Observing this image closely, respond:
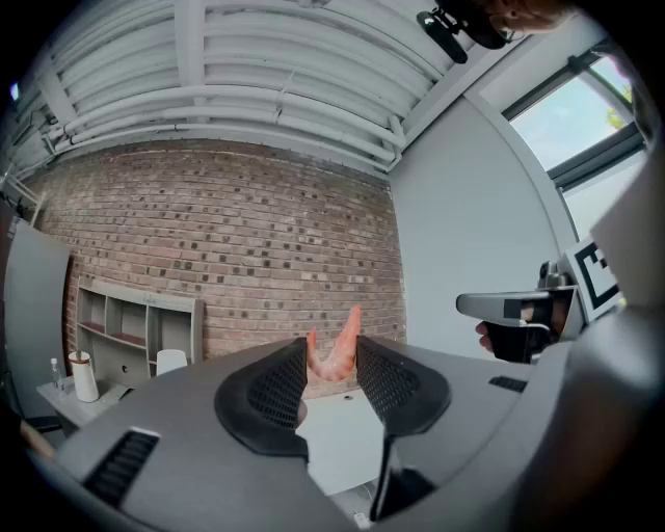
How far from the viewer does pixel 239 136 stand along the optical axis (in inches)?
37.89

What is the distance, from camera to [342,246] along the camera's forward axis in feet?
3.53

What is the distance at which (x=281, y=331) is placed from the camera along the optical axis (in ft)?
2.62

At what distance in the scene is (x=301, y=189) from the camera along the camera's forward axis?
42.14 inches

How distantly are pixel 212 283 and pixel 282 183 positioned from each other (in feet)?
2.61

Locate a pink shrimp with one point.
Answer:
[335, 354]

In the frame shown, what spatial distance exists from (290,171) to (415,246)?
3.742 feet

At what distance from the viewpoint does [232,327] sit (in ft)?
2.33

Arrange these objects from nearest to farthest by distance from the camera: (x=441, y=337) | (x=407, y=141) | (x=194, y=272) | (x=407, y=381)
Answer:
(x=407, y=381)
(x=194, y=272)
(x=441, y=337)
(x=407, y=141)

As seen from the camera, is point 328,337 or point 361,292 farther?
point 361,292

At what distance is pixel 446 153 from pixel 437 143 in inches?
5.91

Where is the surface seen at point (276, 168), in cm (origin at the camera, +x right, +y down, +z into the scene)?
(-40.4, -70.1, 103.8)

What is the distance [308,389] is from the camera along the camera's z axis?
75.9 cm

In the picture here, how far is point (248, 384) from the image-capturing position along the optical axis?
0.176ft

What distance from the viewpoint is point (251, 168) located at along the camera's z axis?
964 mm

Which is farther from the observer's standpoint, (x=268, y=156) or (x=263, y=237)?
(x=268, y=156)

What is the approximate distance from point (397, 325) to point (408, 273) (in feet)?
1.39

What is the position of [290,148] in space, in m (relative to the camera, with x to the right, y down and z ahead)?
(-0.342, -0.966, 1.130)
